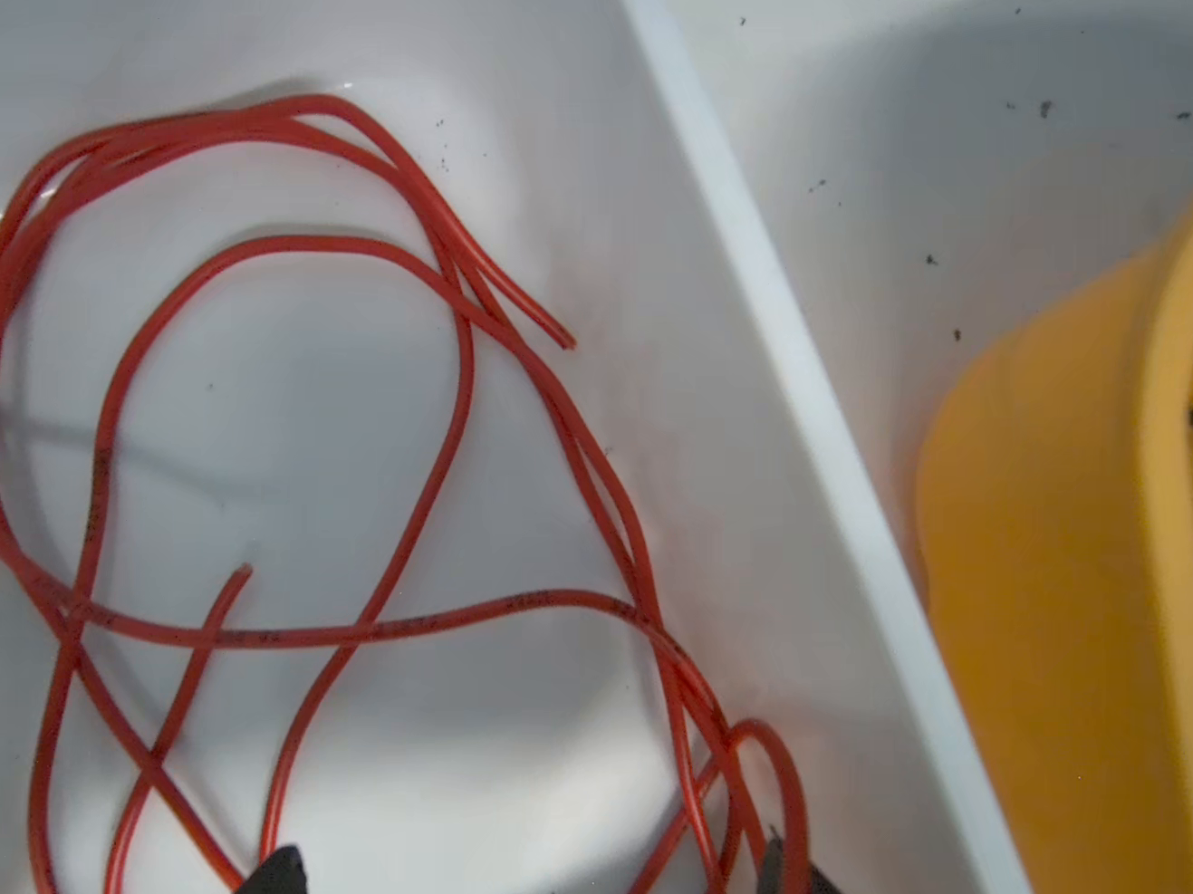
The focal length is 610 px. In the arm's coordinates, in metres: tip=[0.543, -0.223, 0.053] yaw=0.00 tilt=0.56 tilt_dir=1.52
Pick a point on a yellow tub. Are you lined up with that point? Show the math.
Yellow tub: at (1091, 511)
Spot straight below the gripper: (515, 786)
Error right in the image: about 0.078 m
Error up in the image: about 0.050 m
Image right, in the arm's axes = (cos(yaw), sin(yaw)) = (cos(0.00), sin(0.00)) = (1.000, 0.000)
Image up, in the arm's axes = (-sin(yaw), cos(yaw)) = (0.000, 1.000)
Move = error right * image right + error up * image up = 0.078 * (1.000, 0.000) + 0.050 * (0.000, 1.000) = (0.078, 0.050) m
Goal = tip + move = (0.543, -0.223) + (0.078, 0.050) = (0.621, -0.173) m
Length of the move = sqrt(0.078^2 + 0.050^2) = 0.093 m
Lined up (within 0.02 m)? 0.093 >= 0.02, so no
